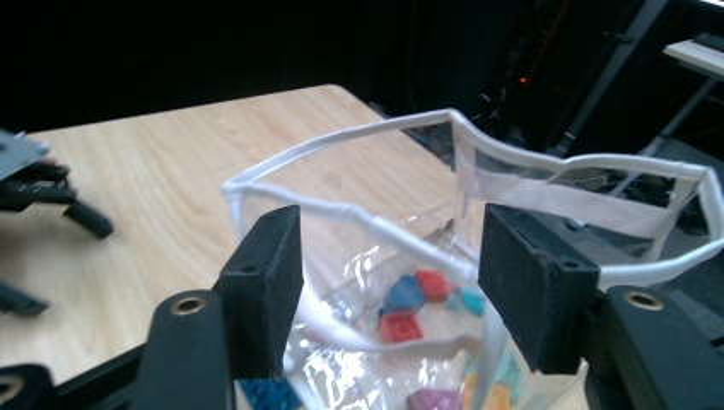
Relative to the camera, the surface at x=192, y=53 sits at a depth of 127 cm.
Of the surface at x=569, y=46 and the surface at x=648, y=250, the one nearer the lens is the surface at x=648, y=250.
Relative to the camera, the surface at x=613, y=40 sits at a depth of 130 cm.
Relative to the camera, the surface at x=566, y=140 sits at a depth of 202 cm.
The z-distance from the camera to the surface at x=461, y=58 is 150 cm.
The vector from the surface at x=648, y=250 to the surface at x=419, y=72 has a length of 149 cm.
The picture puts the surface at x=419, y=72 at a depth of 164 cm.
